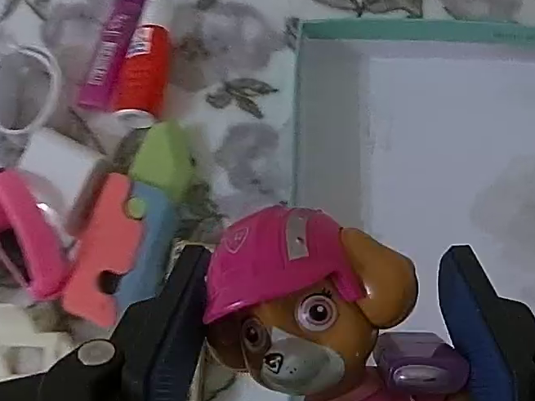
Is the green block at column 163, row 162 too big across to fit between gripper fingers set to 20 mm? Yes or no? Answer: yes
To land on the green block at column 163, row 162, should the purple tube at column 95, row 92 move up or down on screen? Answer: down
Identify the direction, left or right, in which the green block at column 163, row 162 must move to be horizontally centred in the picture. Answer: right
